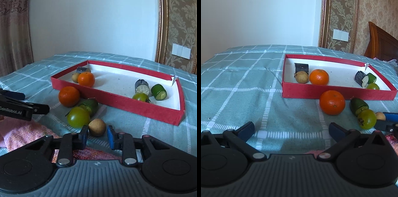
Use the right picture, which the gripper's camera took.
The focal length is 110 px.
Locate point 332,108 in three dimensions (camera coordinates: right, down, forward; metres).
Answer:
(0.052, 0.015, 0.171)

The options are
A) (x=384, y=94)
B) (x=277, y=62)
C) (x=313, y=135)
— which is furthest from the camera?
(x=277, y=62)

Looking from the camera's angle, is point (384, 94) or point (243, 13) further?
point (243, 13)

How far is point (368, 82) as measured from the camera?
0.953 ft

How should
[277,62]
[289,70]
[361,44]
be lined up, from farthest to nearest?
[361,44] > [277,62] > [289,70]

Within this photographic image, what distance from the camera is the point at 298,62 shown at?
345 millimetres

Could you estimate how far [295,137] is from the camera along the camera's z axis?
0.14 meters

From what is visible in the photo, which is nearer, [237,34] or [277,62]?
[277,62]

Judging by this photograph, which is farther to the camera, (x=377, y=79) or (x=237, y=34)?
(x=237, y=34)

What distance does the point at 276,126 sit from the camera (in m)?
0.16

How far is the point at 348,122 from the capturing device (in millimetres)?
173

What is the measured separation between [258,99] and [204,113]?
11.1 cm

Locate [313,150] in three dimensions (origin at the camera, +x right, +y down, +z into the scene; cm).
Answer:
(1.8, 6.5, 13.1)

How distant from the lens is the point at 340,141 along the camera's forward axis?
7.7 centimetres

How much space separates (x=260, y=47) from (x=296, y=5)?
0.47 metres

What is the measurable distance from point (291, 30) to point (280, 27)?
8.9 cm

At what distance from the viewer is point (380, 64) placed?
1.954 feet

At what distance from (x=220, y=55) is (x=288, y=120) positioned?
508mm

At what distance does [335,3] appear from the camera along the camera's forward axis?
62.0 centimetres

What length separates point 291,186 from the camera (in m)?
0.04

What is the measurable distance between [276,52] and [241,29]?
464mm

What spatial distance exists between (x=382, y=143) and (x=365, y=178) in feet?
0.15

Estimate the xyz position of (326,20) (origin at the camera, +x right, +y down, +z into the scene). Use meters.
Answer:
(0.218, -0.589, 0.689)
